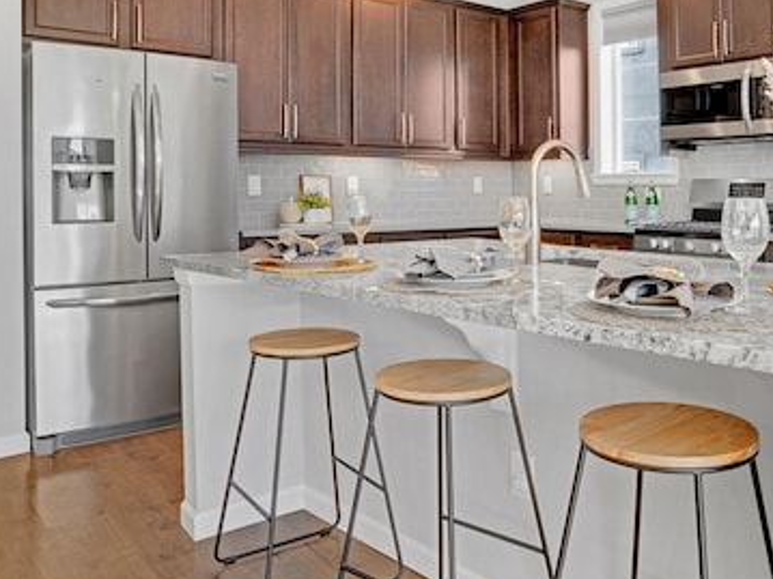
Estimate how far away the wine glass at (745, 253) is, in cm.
142.1
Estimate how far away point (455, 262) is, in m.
1.762
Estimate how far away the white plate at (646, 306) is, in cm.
126.0
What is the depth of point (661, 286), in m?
1.315
